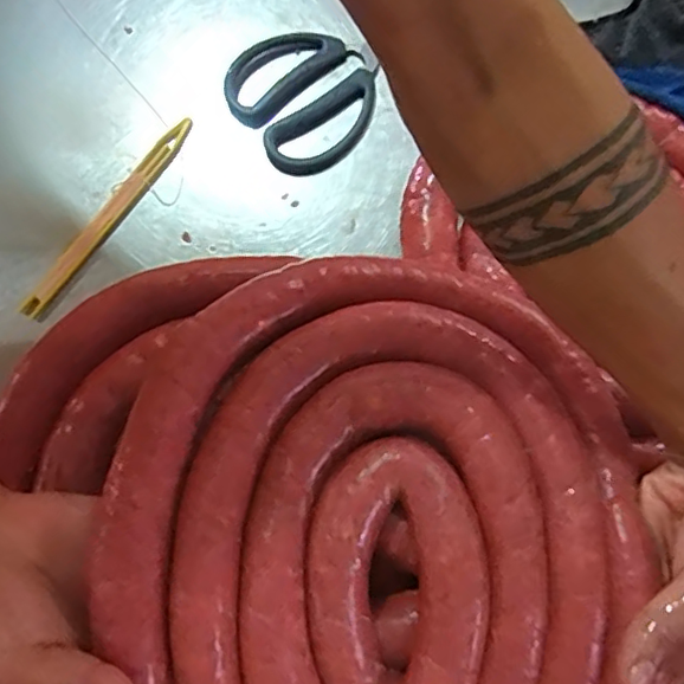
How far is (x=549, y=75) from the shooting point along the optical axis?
0.25 meters

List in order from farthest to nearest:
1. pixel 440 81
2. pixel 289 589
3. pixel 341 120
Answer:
1. pixel 341 120
2. pixel 289 589
3. pixel 440 81

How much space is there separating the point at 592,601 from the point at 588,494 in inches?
2.08

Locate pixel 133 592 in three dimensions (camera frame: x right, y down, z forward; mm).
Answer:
(-96, 115, 308)

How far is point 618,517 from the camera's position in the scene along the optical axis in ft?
1.14

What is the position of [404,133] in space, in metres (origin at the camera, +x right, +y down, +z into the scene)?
(0.046, -0.153, 0.486)

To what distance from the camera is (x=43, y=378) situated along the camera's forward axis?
16.58 inches

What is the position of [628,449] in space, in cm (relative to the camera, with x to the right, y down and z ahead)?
(16.0, 6.0, 37.0)

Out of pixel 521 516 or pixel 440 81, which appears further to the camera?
pixel 521 516

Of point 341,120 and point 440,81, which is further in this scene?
point 341,120

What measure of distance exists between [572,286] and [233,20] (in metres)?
0.36

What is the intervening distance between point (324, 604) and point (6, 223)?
1.158ft

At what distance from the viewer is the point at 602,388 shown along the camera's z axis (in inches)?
14.94

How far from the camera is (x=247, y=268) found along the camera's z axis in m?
0.43

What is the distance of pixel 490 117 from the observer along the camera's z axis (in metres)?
0.26

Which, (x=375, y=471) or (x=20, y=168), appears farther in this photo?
(x=20, y=168)

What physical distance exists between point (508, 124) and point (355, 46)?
0.904 feet

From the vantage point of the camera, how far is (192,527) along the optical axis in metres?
0.32

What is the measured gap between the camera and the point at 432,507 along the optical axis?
33.3 cm

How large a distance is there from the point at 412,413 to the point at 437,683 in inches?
5.14

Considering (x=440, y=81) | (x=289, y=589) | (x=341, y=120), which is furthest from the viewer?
(x=341, y=120)

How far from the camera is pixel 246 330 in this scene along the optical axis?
1.190 feet

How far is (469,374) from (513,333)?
4.2cm
